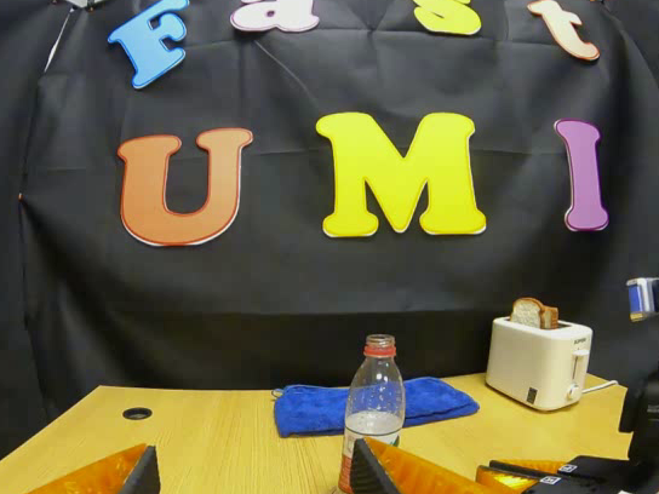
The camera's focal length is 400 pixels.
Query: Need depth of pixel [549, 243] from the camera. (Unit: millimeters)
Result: 736
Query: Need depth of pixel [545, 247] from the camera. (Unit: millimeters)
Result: 736
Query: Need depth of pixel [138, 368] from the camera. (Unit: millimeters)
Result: 669
